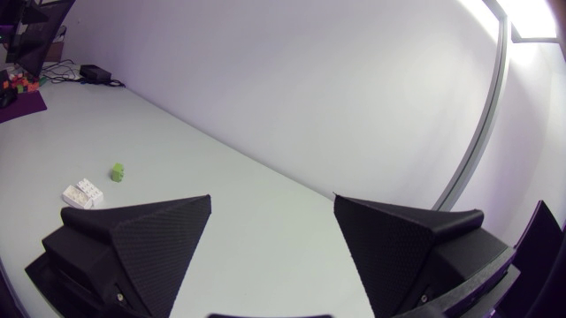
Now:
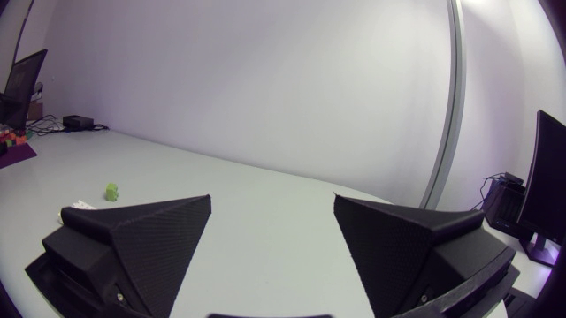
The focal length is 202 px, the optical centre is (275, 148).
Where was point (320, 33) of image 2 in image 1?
[360, 49]
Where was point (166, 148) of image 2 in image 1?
[177, 122]
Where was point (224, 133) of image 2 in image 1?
[237, 122]
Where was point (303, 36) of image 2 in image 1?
[342, 47]
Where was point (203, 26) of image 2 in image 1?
[242, 7]
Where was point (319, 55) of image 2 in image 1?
[352, 71]
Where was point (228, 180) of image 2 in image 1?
[231, 174]
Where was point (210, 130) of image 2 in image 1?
[225, 115]
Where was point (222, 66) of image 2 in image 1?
[251, 55]
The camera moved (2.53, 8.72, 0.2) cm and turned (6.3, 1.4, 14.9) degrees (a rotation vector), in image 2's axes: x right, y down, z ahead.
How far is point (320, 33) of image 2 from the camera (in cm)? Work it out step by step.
In image 1: (360, 49)
Lens distortion: too large to triangulate
Estimated depth ≈ 68.0 cm
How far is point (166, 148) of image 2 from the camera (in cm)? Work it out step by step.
In image 1: (177, 122)
Lens distortion: too large to triangulate
Estimated depth ≈ 77.4 cm
